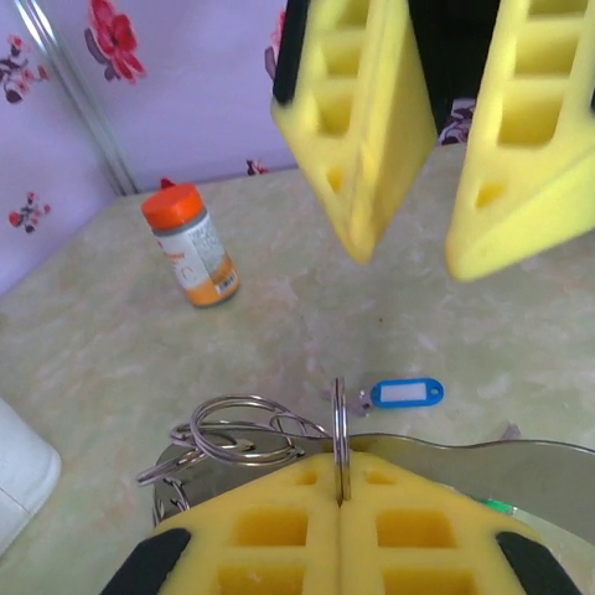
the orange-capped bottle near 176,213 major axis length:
4.5in
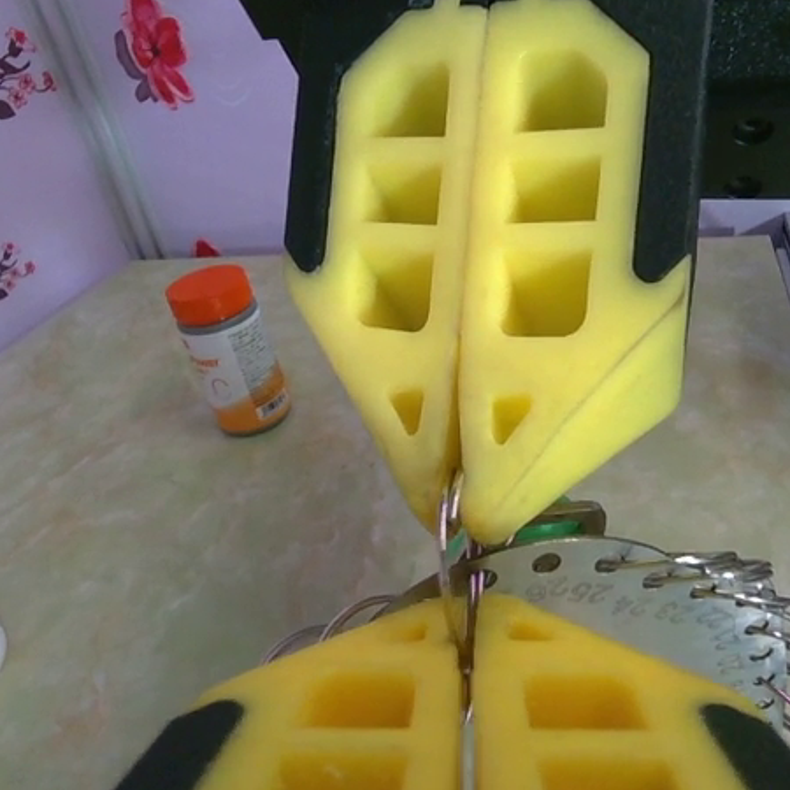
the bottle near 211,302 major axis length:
4.6in
